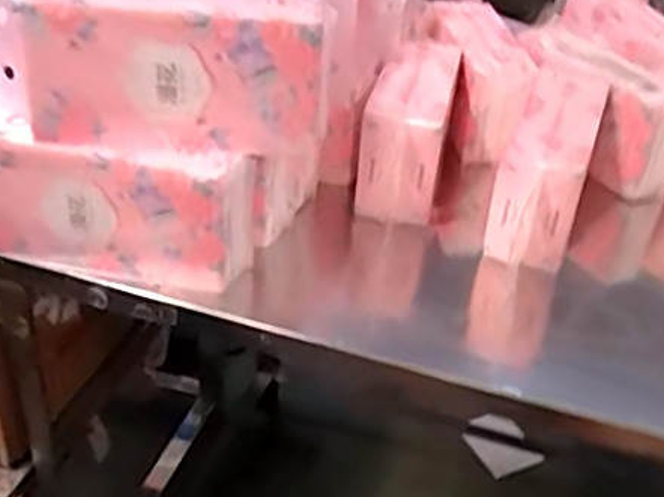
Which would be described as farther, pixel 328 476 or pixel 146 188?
pixel 328 476

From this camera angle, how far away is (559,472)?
1640 mm

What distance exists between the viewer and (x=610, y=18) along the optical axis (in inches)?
44.49

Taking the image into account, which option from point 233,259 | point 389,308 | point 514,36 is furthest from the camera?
point 514,36

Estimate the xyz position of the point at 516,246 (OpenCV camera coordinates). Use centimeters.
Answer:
(18.6, -0.2, 83.4)

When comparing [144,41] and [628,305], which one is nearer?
[144,41]

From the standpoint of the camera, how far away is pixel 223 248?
0.795 metres

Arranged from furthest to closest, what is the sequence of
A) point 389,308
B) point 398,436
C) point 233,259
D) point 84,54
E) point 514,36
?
point 398,436 > point 514,36 > point 389,308 > point 233,259 > point 84,54

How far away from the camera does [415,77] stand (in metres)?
0.986

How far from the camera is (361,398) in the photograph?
1.784 metres

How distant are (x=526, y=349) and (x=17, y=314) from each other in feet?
1.753

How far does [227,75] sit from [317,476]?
123.9 cm

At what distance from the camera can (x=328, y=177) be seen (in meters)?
1.014

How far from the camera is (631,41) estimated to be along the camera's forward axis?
1097 millimetres

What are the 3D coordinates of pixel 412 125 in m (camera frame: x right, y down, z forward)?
(0.086, -0.129, 0.892)

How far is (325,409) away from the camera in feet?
5.996

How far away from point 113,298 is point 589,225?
2.043ft

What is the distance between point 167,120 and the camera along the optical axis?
75.8 centimetres

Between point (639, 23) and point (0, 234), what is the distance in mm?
826

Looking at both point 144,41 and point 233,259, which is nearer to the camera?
point 144,41

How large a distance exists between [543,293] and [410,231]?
0.167 metres

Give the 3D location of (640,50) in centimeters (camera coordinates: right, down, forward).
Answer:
(40.2, -25.8, 108.3)

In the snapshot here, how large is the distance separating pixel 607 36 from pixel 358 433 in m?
1.012
